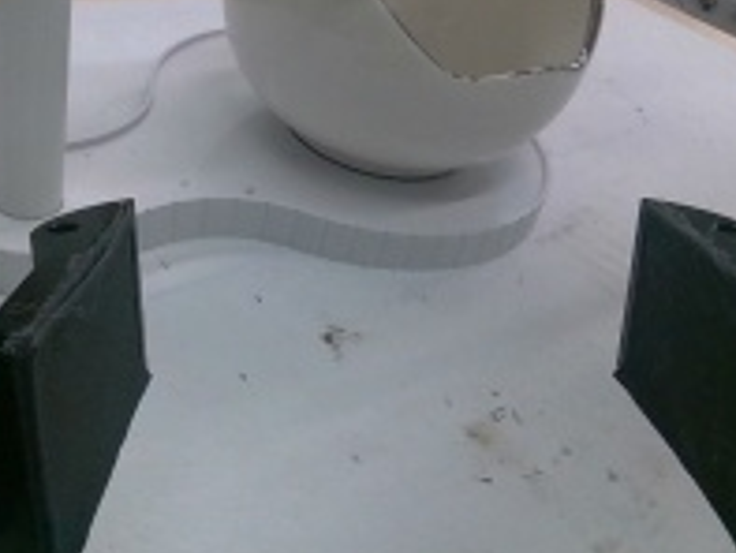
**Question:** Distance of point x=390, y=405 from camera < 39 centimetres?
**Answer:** yes

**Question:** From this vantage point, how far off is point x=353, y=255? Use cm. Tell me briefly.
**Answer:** The z-distance from the camera to point x=353, y=255 is 27.5 centimetres.

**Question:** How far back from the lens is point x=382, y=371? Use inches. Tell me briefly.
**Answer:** Point x=382, y=371 appears at a camera distance of 9.4 inches.

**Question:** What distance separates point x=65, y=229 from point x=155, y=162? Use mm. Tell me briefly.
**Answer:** Point x=155, y=162 lies at a distance from point x=65, y=229 of about 179 millimetres.

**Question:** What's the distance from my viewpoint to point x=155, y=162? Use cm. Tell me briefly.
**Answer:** Point x=155, y=162 appears at a camera distance of 26.9 centimetres.

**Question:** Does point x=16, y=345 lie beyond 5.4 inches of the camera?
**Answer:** no

